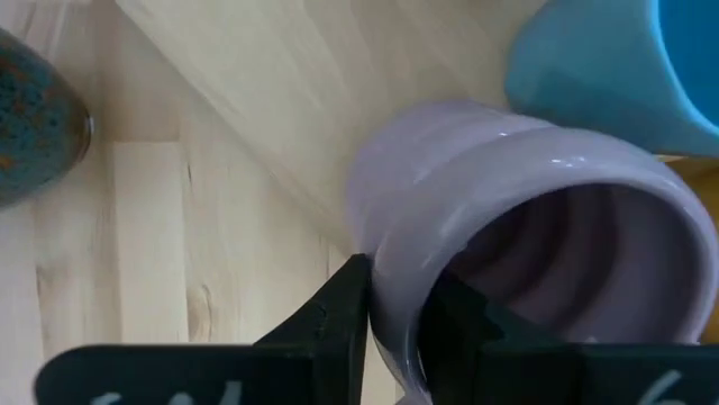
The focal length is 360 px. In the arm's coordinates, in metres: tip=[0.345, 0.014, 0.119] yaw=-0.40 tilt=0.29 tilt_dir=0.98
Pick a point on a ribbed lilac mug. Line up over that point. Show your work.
Ribbed lilac mug: pixel (527, 259)
Going straight down, the gripper lands at: (391, 266)
Offset right in the image ≈ 0.056 m
Offset up in the image ≈ -0.004 m
Image right, in the arm's axes = (cos(yaw), sin(yaw)) = (cos(-0.40), sin(-0.40)) = (0.921, -0.389)
Image up, in the arm's axes = (-sin(yaw), cos(yaw)) = (0.389, 0.921)
Move = offset right × image right + offset up × image up = 0.056 × (0.921, -0.389) + (-0.004) × (0.389, 0.921) = (0.050, -0.025) m
Goal = tip + move = (0.345, 0.014) + (0.050, -0.025) = (0.395, -0.011) m
Length of the move = √(0.050² + (-0.025)²) = 0.056 m
Lined up before moving (within 0.02 m)? 0.056 ≥ 0.02, so no
